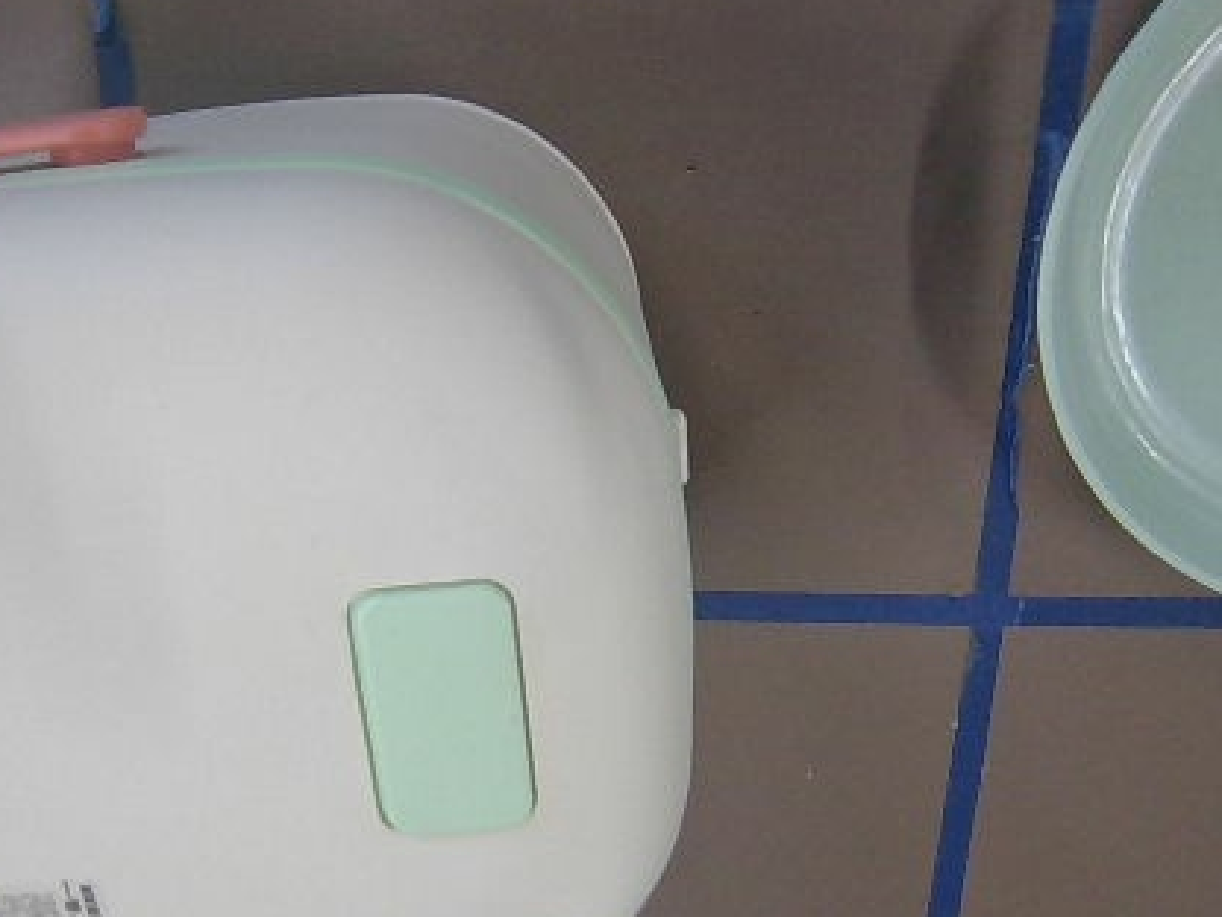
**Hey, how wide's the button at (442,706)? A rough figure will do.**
1 in

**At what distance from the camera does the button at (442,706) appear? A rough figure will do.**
8 in

